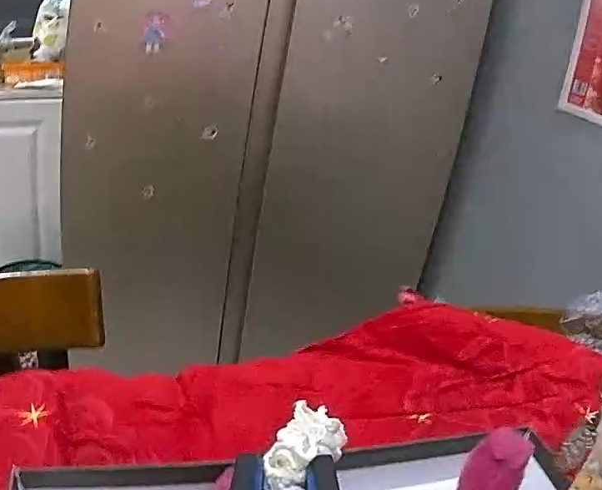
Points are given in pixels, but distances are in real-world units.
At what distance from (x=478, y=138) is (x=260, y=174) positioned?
54.6 centimetres

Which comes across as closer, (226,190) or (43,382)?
(43,382)

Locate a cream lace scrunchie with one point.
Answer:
[302, 444]

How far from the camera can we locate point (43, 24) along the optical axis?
4.257ft

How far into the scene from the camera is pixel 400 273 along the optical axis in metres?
1.313

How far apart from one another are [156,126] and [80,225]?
27.3 centimetres

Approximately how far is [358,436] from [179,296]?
91.7 cm

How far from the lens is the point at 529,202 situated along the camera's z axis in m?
1.053

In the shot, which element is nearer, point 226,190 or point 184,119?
point 184,119

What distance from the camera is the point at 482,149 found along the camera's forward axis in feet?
3.916

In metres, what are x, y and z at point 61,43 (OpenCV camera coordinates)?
(-0.691, -0.624, 1.322)

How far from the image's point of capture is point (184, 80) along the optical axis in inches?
38.45

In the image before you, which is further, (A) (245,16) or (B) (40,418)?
(A) (245,16)

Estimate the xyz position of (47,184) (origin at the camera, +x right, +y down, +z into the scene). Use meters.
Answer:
(-0.728, -0.200, 1.359)

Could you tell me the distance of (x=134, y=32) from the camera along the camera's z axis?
2.974 ft

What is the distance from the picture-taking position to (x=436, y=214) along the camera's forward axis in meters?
1.270

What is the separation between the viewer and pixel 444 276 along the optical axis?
1324mm

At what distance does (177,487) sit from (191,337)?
103.9cm
